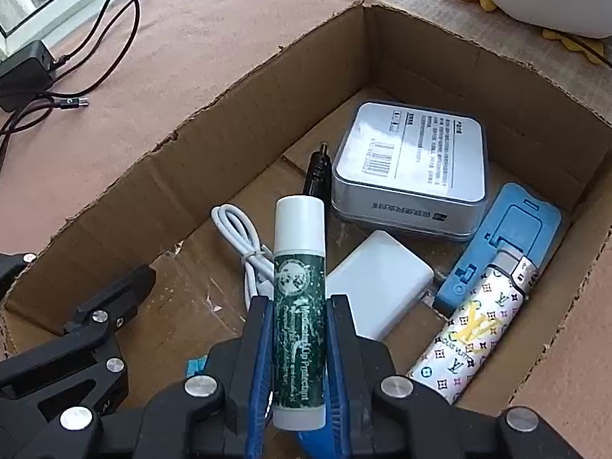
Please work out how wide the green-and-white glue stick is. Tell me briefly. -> My estimate is 1.4 cm.
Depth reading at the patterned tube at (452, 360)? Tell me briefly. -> Looks like 14.6 cm.
